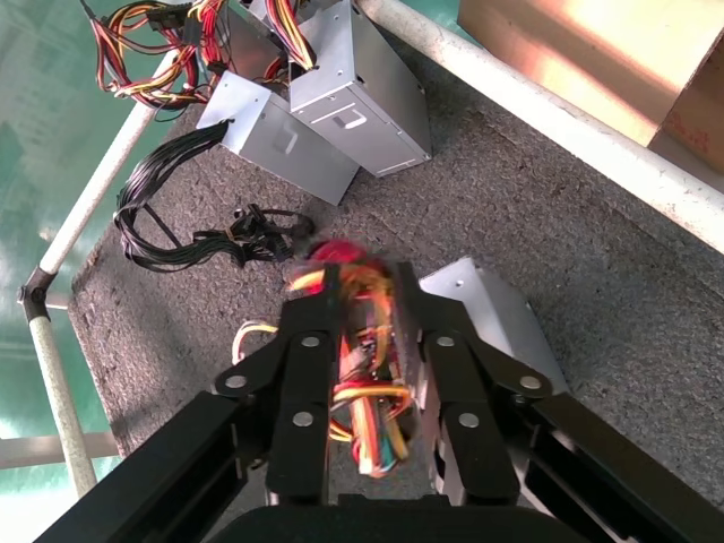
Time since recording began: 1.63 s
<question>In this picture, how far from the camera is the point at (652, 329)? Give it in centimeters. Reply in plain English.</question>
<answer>As far as I can tell, the point at (652, 329) is 37.6 cm from the camera.</answer>
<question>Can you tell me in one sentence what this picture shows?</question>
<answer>A black two-fingered gripper is positioned over a bundle of colourful wires, with silver metal boxes and more cables resting on a rough grey surface.</answer>
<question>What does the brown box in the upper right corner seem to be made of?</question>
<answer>Cardboard</answer>
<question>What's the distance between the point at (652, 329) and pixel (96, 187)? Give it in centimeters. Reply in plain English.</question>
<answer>A straight line from the point at (652, 329) to pixel (96, 187) would be 76.7 cm long.</answer>
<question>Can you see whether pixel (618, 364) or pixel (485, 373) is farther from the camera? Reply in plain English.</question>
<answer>Between pixel (618, 364) and pixel (485, 373), the greater distance from the camera belongs to pixel (618, 364).</answer>
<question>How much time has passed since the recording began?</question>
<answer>1.63 s</answer>
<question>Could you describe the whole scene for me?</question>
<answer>Several silver metal boxes with bundled cables sit on a rough grey surface bordered by pale, worn tubes. A black gripper reaches in from the bottom, over a bundle of red, yellow and orange wires. A brown cardboard box is in the upper right, and a shiny green floor shows on the left.</answer>
